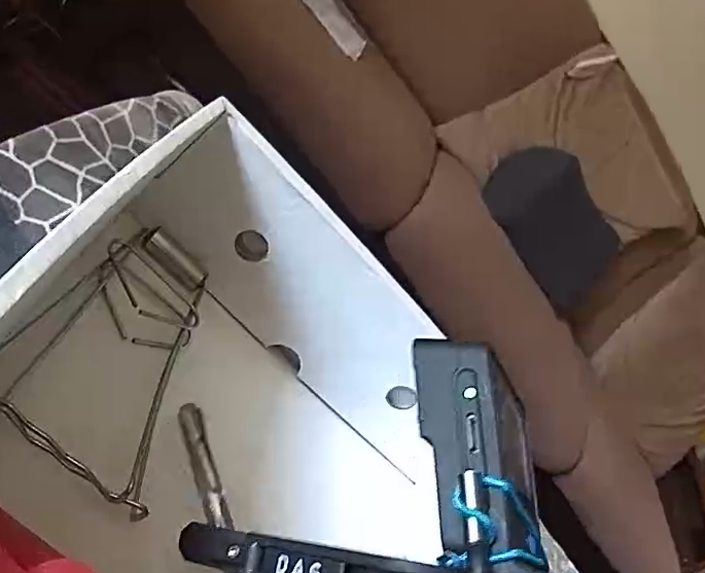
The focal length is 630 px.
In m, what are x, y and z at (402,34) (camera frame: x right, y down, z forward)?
(0.115, -0.611, 1.441)

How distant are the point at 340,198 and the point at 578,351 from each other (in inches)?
33.33

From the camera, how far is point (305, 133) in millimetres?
1046

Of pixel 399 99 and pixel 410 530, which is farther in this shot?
pixel 399 99

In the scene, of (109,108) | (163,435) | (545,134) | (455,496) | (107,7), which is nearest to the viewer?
(455,496)

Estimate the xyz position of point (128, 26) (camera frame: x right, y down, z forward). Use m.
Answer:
(-0.392, -0.486, 1.030)

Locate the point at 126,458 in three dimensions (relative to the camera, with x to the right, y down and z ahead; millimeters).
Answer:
(-112, 80, 289)

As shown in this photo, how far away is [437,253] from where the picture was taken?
1119 mm

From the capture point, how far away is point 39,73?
3.439ft

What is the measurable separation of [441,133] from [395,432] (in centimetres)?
113.2

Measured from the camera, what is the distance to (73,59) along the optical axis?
3.487 feet

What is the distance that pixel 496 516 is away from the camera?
185 millimetres

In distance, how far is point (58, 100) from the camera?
106.5cm

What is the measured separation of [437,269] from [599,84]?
0.720 metres

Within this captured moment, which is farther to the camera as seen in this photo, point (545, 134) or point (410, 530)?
point (545, 134)

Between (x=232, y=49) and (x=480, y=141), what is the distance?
67.0 centimetres

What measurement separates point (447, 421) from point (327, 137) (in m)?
0.893

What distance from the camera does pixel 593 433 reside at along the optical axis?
1329 millimetres

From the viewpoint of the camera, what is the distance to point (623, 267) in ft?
5.509

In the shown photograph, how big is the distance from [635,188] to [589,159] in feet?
0.524

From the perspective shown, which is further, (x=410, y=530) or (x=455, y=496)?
(x=410, y=530)

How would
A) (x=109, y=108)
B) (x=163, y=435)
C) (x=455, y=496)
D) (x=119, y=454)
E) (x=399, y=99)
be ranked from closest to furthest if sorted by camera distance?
(x=455, y=496)
(x=119, y=454)
(x=163, y=435)
(x=109, y=108)
(x=399, y=99)

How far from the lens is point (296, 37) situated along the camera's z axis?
1.001m
